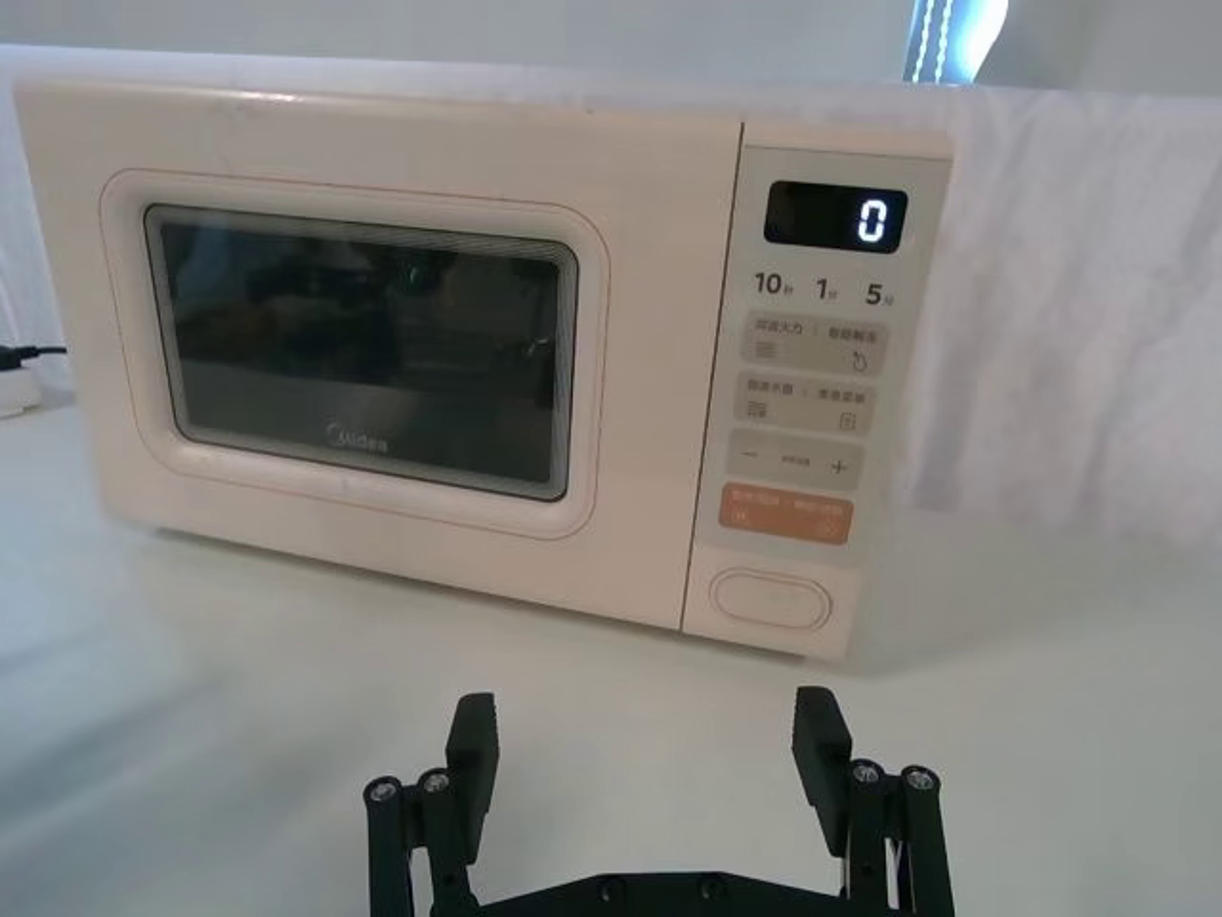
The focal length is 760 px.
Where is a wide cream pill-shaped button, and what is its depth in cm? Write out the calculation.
Location: (774, 598)
Endpoints: (710, 590), (831, 608)
Size in pixels = √((831 - 710)² + (608 - 590)²) = 122 px
Real size ≈ 5.7 cm
Distance from the camera = focal length × real size / size in pixels = 760 × 5.7 / 122 = 35.5 cm
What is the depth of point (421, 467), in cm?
38.6
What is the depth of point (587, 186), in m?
0.310
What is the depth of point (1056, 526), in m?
0.629
